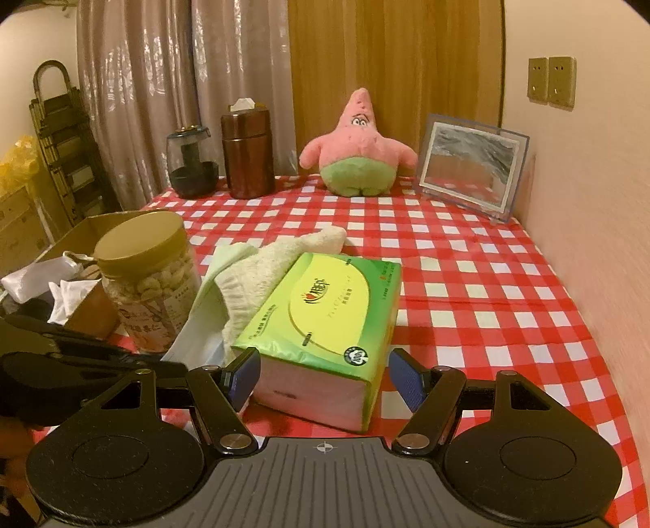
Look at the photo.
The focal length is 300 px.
Prompt: Distance of the table near (467, 260) from the lens?
Response: 41 cm

Prompt: Can you tell how far the pink star plush near (360, 150) is from the camera?
Response: 55 cm

Prompt: Is the camera more than 30 cm away from the point at (447, 200)?
Response: yes

Prompt: What's the length of the vector from the table near (467, 260) to the pink star plush near (360, 150)?
Response: 29 cm

Prompt: Which sits further from the lens, the green tissue pack near (325, 317) or the point at (180, 162)?
Response: the point at (180, 162)

Prompt: The point at (257, 411): more than 16 cm from the lens or not?
Response: yes

